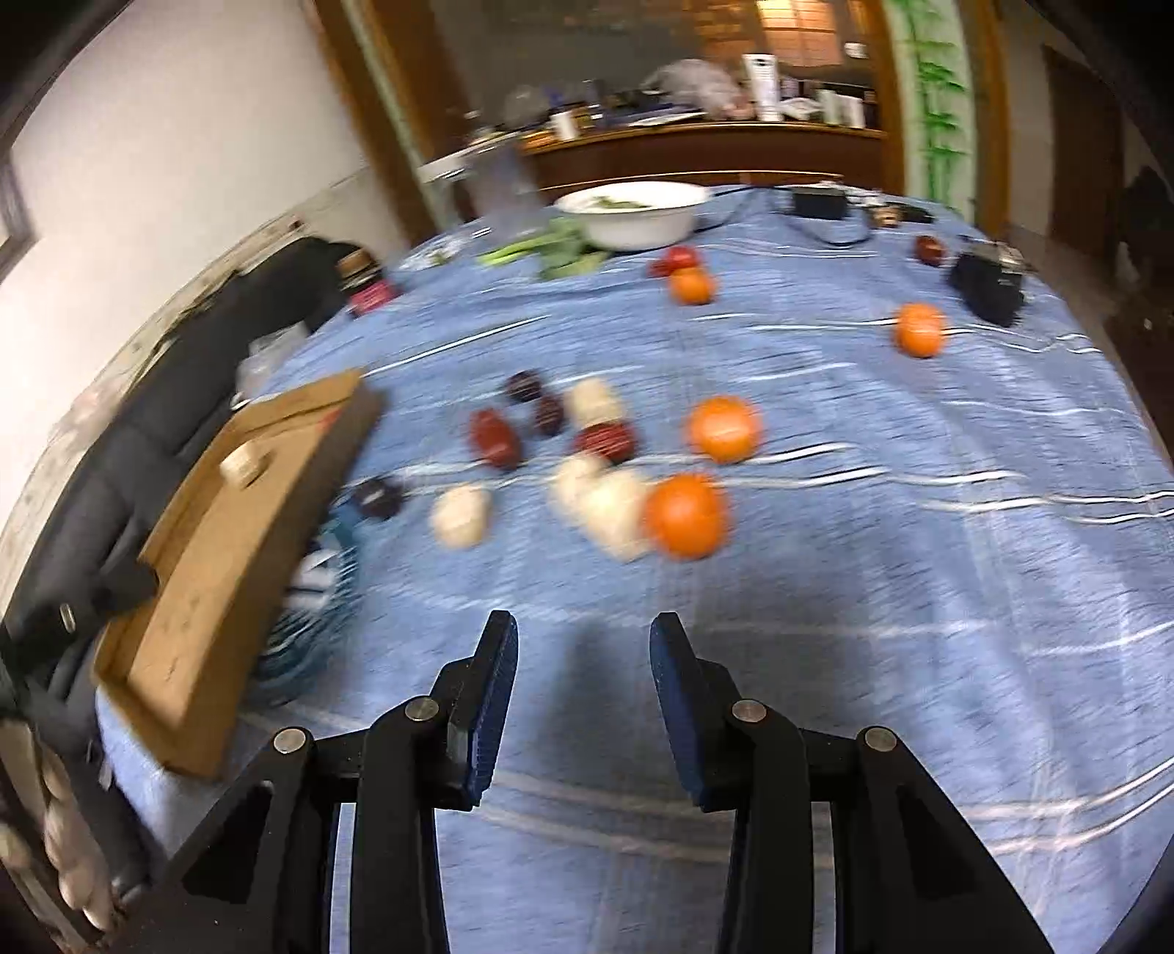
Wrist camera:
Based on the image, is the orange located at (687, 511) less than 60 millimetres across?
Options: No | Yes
Yes
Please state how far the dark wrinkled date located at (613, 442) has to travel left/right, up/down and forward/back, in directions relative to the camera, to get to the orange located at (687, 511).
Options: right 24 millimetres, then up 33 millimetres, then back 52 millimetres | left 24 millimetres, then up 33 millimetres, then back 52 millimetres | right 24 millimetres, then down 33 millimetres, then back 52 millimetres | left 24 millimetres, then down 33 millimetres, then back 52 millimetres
right 24 millimetres, then down 33 millimetres, then back 52 millimetres
